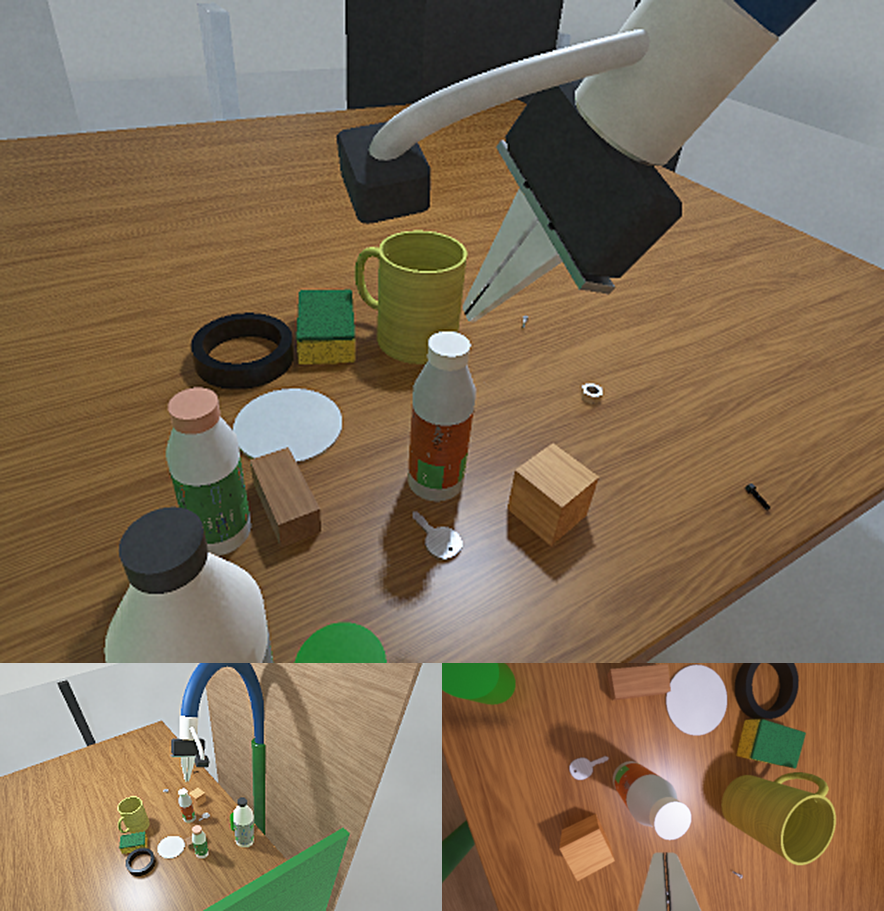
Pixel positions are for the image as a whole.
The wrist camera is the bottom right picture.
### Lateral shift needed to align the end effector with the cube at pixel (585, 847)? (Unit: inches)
Left 3.2 inches.

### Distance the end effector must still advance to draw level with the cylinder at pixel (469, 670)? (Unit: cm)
Approximately 11.7 centimetres.

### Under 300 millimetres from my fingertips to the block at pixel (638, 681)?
Yep.

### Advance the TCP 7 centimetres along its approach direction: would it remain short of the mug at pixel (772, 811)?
Yep.

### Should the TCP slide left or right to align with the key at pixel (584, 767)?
Left.

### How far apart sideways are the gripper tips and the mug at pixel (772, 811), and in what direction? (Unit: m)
Right 0.141 metres.

